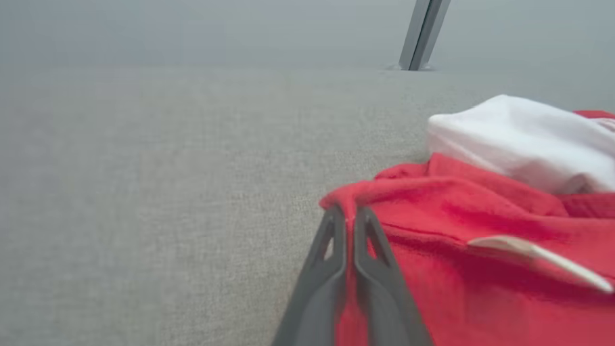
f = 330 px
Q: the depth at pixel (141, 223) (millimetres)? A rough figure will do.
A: 177
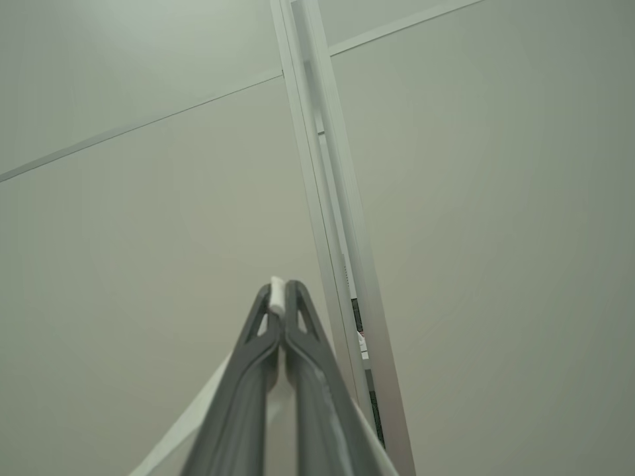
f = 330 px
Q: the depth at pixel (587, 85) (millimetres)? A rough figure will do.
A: 434
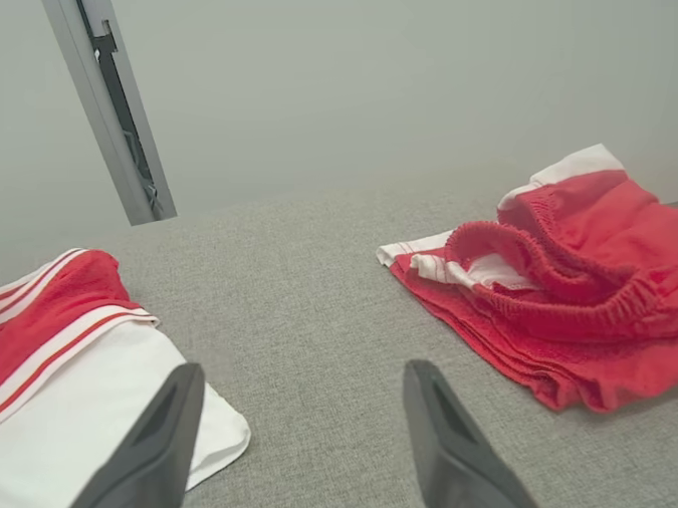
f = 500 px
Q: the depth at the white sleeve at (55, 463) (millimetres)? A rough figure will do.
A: 197
